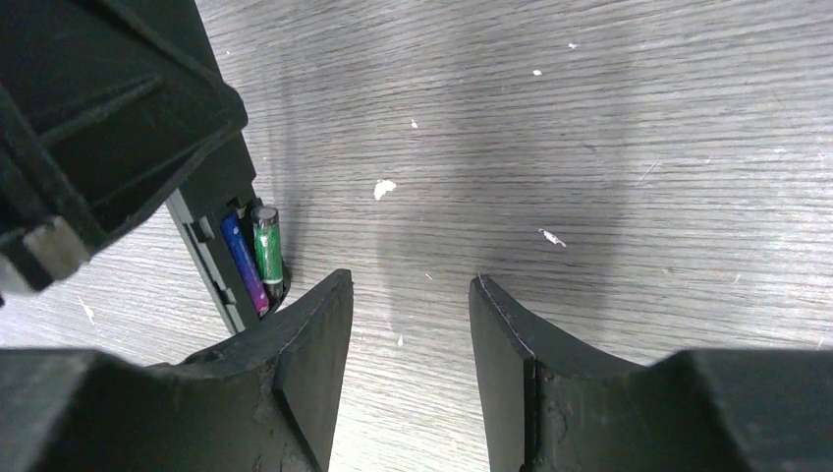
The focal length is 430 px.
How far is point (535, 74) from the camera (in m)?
0.13
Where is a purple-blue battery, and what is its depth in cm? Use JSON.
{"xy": [230, 226], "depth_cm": 15.8}
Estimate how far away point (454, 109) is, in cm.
14.3
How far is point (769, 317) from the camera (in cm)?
11.3
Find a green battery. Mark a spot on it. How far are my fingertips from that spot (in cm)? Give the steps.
Where the fingertips would meet: at (410, 285), depth ≈ 14.9 cm
Green battery: at (264, 213), depth ≈ 16.9 cm
Forward = object depth − fingertip depth = 16.9 − 14.9 = 2.0 cm
Right of the fingertips ≈ -5.8 cm
Down from the fingertips ≈ -2.6 cm
Straight-line distance = √(forward² + right² + down²) = √(2.0² + (-5.8)² + (-2.6)²) = 6.7 cm
